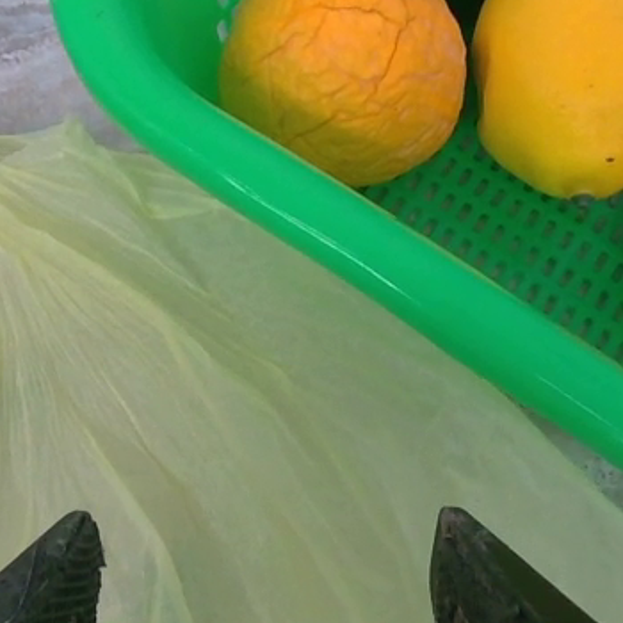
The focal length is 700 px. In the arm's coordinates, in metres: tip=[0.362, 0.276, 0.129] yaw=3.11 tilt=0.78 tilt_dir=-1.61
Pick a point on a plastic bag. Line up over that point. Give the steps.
Plastic bag: pixel (264, 440)
Going straight down, the gripper lands at: (261, 541)
Offset right in the image ~ 0.000 m
Offset up in the image ~ 0.029 m
Image right, in the arm's axes = (cos(yaw), sin(yaw)) = (cos(3.11), sin(3.11)) = (-1.000, 0.032)
Image up, in the arm's axes = (-sin(yaw), cos(yaw)) = (-0.032, -1.000)
Move = offset right * image right + offset up * image up = 0.000 * (-1.000, 0.032) + 0.029 * (-0.032, -1.000) = (-0.001, -0.029) m
New position = tip + move = (0.362, 0.276) + (-0.001, -0.029) = (0.361, 0.247) m
Length of the move = sqrt((-0.001)**2 + (-0.029)**2) = 0.029 m
Lined up already (within 0.02 m)? 0.029 >= 0.02, so no
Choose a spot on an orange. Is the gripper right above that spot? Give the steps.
Orange: pixel (342, 66)
Going straight down, the gripper lands at: (261, 541)
Offset right in the image ~ 0.020 m
Offset up in the image ~ 0.116 m
Image right, in the arm's axes = (cos(yaw), sin(yaw)) = (cos(3.11), sin(3.11)) = (-1.000, 0.032)
Image up, in the arm's axes = (-sin(yaw), cos(yaw)) = (-0.032, -1.000)
Move = offset right * image right + offset up * image up = 0.020 * (-1.000, 0.032) + 0.116 * (-0.032, -1.000) = (-0.024, -0.115) m
New position = tip + move = (0.362, 0.276) + (-0.024, -0.115) = (0.338, 0.161) m
Length of the move = sqrt((-0.024)**2 + (-0.115)**2) = 0.117 m
Lined up (within 0.02 m)? 0.117 >= 0.02, so no
